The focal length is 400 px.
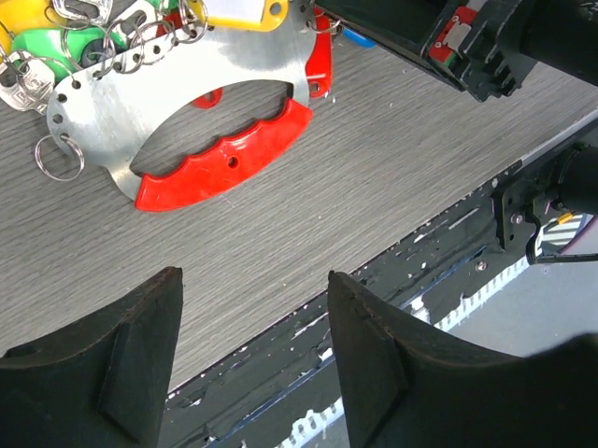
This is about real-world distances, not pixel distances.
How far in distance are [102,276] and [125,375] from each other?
0.150 meters

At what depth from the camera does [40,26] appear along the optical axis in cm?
16.4

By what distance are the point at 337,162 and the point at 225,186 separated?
0.279ft

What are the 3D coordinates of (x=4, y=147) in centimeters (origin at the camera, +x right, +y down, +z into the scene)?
(-13.5, -3.6, 17.2)

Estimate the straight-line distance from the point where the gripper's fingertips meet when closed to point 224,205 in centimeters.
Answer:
10.2

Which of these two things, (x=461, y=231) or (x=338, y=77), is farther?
(x=461, y=231)

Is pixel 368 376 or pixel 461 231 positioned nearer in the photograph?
pixel 368 376

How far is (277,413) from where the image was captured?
313 millimetres

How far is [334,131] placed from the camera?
270 millimetres

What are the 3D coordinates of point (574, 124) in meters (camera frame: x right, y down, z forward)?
(0.270, -0.098, 0.424)

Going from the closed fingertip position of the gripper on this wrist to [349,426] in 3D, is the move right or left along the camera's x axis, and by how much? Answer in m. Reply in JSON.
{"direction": "right", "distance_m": 0.031}

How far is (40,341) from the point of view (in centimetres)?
7.5

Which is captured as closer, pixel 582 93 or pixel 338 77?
pixel 338 77

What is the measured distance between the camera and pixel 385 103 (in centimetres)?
28.6

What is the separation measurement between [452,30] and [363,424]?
13.8cm

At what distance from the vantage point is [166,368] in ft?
0.390

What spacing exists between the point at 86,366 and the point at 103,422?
0.015 m

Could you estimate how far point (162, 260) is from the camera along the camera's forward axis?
9.04 inches

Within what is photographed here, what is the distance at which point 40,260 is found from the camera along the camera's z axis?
0.194 metres

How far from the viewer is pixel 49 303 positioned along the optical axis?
202mm

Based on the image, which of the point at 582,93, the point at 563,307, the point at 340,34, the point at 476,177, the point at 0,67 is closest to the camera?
the point at 0,67

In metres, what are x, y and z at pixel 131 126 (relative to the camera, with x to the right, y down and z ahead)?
(-0.082, -0.048, 0.189)

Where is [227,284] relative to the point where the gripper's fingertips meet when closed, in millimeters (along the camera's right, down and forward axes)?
(-30, 20, 110)

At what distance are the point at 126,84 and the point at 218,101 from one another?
52mm

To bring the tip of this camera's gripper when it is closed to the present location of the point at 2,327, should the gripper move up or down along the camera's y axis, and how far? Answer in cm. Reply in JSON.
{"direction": "down", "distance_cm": 3.4}

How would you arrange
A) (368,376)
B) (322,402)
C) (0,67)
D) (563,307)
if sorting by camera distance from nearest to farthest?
1. (368,376)
2. (0,67)
3. (322,402)
4. (563,307)

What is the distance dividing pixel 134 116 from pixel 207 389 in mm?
188
